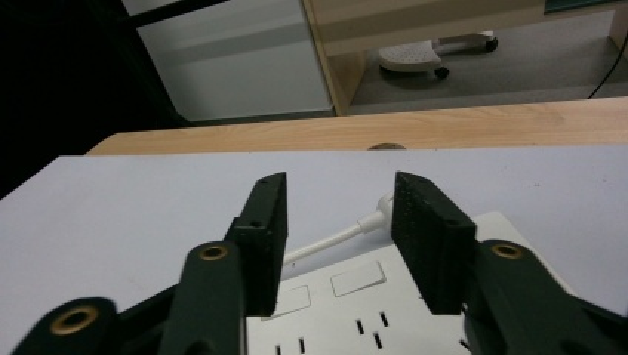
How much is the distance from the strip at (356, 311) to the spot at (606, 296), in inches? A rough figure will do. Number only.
5
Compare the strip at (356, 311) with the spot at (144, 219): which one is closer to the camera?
strip at (356, 311)
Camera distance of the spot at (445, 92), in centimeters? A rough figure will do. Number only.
147
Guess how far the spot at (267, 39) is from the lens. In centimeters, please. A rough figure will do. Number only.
134
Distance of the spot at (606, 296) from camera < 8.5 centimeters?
No
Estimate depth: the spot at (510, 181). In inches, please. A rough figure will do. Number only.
9
